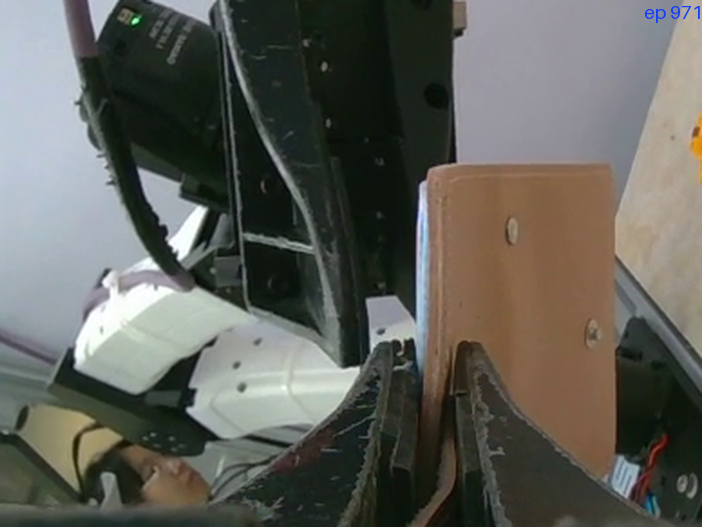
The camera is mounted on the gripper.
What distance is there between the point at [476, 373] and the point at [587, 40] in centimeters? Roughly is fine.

68 cm

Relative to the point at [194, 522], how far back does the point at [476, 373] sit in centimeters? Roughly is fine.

8 cm

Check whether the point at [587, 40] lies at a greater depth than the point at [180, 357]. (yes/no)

Yes

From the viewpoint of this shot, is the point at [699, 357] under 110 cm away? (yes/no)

Yes

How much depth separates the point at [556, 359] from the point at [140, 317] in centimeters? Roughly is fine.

33 cm

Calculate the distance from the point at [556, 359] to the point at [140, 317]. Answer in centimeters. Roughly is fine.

37 cm

